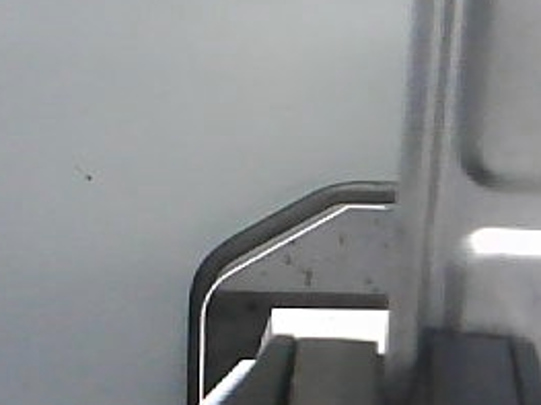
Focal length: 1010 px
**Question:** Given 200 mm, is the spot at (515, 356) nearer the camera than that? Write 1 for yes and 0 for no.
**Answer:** 1

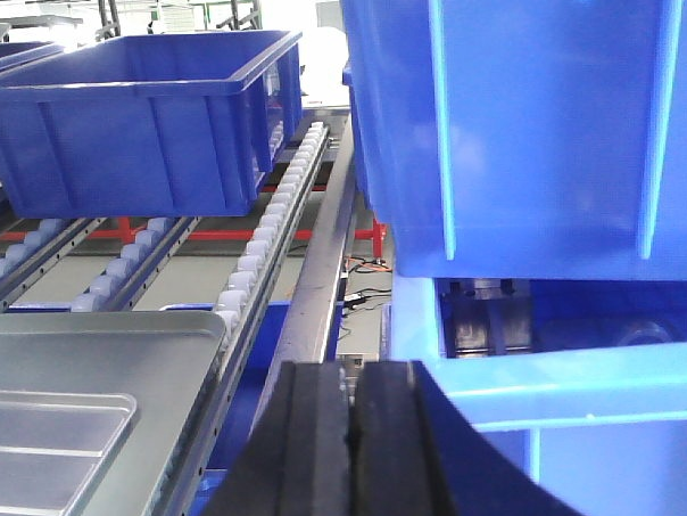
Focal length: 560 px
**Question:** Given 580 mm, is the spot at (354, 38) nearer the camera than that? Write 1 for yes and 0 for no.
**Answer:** 1

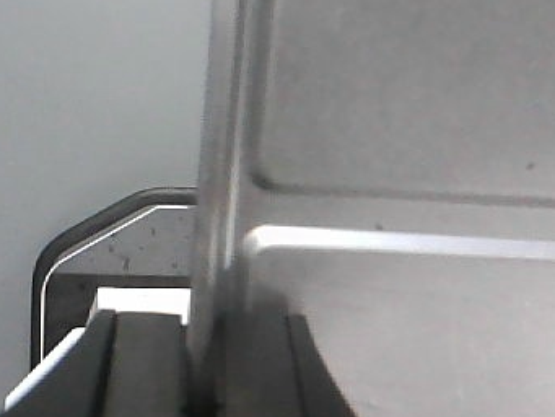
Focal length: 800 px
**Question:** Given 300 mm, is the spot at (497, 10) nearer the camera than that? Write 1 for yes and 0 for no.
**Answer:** 1

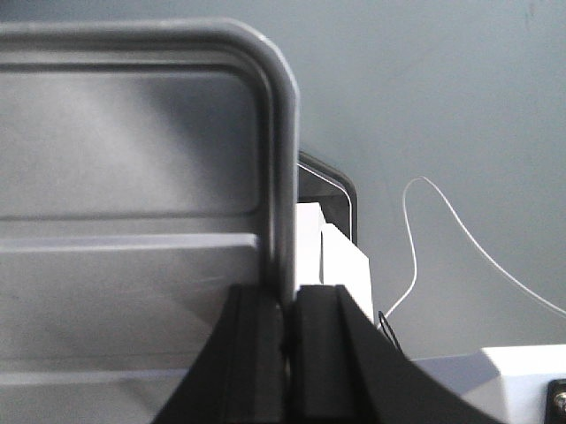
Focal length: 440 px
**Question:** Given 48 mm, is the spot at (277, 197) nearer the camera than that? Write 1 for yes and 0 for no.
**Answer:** 0

